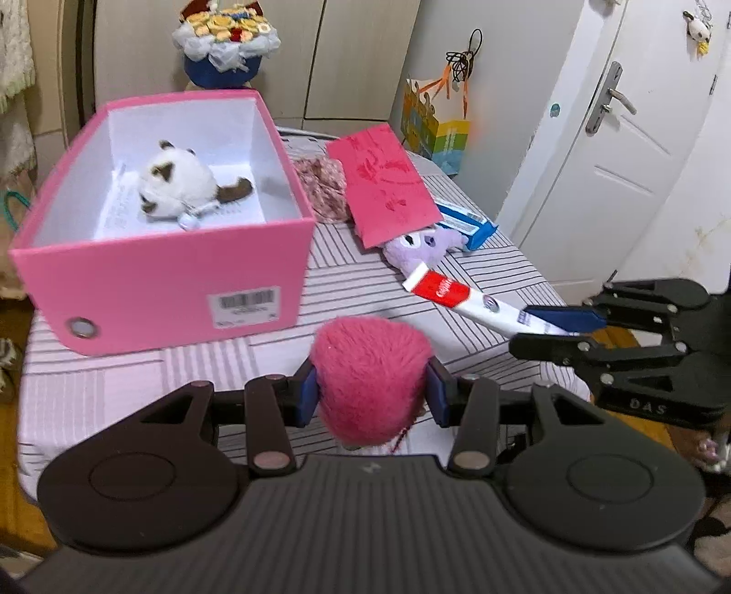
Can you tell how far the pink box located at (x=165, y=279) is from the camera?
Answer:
Roughly 0.181 m
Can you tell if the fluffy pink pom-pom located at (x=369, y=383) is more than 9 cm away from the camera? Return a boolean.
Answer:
True
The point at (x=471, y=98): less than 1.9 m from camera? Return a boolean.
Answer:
True
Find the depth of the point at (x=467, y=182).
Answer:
Roughly 0.922 m
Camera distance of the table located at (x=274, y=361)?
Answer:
Roughly 0.248 m
